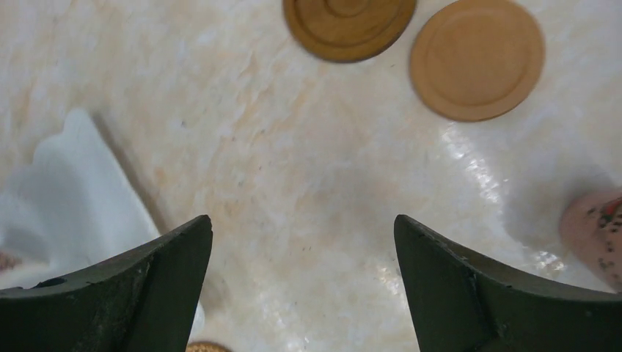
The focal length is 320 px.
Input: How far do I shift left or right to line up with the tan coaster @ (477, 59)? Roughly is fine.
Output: 5 in to the right, roughly.
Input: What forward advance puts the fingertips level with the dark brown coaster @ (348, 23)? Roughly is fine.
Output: It's 7 in.
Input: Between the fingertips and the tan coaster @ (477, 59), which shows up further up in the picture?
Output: In the picture, the tan coaster @ (477, 59) appears further up.
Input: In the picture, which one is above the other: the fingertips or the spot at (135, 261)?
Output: In the picture, the fingertips are above the spot at (135, 261).
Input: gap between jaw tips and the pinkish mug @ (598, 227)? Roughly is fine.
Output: Roughly 6 in.
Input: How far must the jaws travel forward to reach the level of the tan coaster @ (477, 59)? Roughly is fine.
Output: Around 5 in forward.
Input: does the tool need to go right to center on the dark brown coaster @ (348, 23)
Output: Yes.
